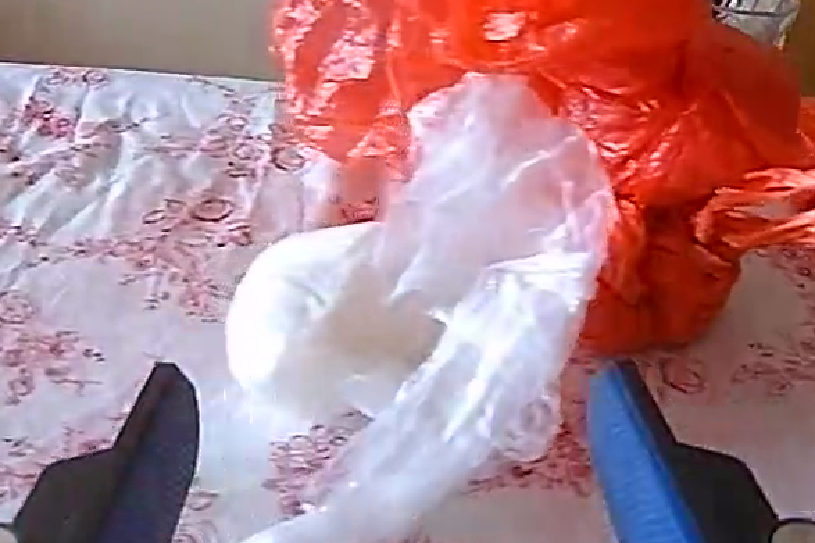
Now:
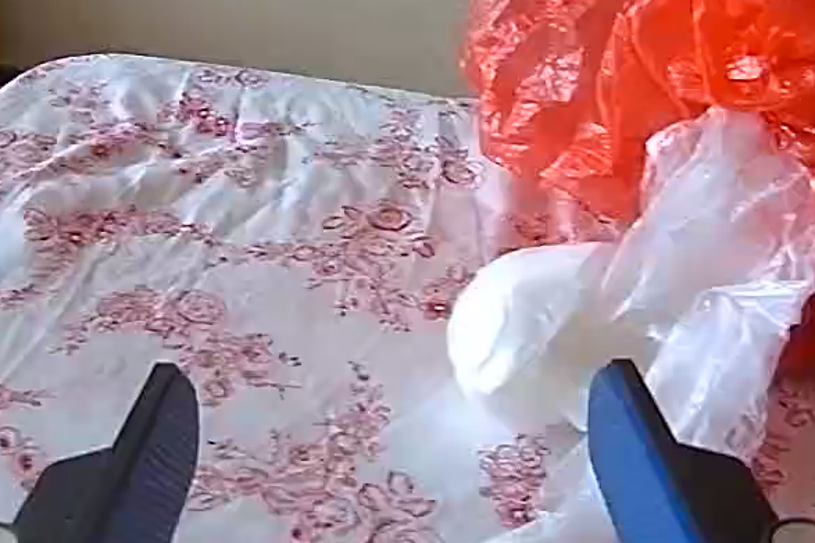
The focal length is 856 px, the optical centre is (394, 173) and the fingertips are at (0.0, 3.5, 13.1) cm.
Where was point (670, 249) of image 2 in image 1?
[441, 224]
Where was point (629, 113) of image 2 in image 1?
[421, 85]
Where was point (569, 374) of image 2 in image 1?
[349, 361]
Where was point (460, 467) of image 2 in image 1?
[247, 459]
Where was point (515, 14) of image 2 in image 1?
out of view
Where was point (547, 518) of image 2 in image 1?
[314, 511]
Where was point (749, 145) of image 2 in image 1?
[514, 109]
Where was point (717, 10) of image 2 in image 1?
out of view
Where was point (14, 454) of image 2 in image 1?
out of view
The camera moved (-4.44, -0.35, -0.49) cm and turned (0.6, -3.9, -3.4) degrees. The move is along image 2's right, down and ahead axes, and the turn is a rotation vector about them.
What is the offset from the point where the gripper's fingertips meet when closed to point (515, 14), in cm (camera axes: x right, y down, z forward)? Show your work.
Same point in image 1: out of view, so can't triangulate
Depth by eye ~ 27.2 cm
Right of the camera ~ 3.9 cm
Down from the camera ~ -5.2 cm
From the fingertips = (right, down, depth) - fingertips = (3.9, -5.2, 27.2) - (0.0, 3.5, 13.1) = (3.9, -8.7, 14.1) cm
Would the fingertips close on that exact spot? no
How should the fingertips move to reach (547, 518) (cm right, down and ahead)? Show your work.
Same point in image 1: (314, 511)
Lens distortion: too large to triangulate
Depth by eye ~ 18.0 cm
Right of the camera ~ 3.5 cm
Down from the camera ~ 7.8 cm
From the fingertips = (right, down, depth) - fingertips = (3.5, 7.8, 18.0) - (0.0, 3.5, 13.1) = (3.5, 4.3, 4.9) cm
Would the fingertips close on that exact spot? no
